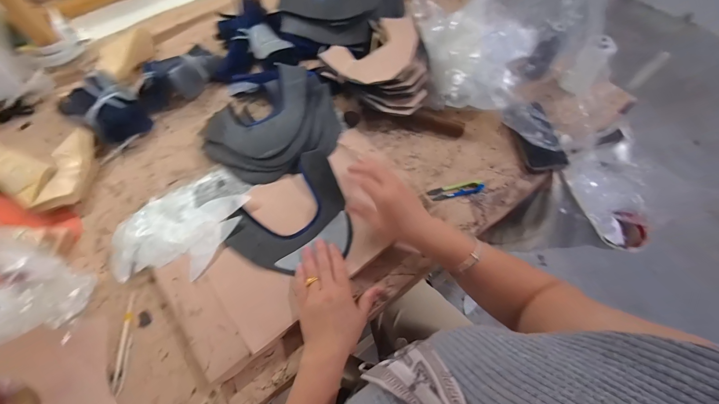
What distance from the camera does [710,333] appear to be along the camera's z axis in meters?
1.141

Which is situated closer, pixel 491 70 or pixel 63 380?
pixel 63 380

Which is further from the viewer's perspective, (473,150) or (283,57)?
(283,57)

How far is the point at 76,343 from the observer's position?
409mm

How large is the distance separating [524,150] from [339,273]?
403mm

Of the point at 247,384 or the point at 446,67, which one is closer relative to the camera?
the point at 247,384

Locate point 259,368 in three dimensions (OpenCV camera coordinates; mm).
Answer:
(-133, 222, 413)

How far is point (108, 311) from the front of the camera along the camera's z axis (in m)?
0.439

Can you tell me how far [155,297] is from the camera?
0.447m

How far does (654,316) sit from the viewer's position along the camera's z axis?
117.7 centimetres

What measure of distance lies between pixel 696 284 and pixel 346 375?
1.394m

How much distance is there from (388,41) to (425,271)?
1.452ft

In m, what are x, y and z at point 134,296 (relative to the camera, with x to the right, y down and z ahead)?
(-0.330, 0.138, 0.455)

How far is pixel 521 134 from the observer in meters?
0.562

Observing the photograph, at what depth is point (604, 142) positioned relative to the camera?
2.055ft

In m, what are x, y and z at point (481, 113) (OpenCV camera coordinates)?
(0.232, -0.167, 0.590)

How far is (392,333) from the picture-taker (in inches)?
23.07

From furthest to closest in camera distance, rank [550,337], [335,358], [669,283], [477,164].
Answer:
[669,283] > [477,164] > [335,358] > [550,337]

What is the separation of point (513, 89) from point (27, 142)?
0.915 m

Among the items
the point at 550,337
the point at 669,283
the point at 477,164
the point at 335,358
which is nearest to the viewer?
the point at 550,337

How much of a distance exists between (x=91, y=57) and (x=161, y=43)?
0.138 m

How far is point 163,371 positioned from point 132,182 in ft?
1.057

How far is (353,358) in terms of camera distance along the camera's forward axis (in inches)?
23.65
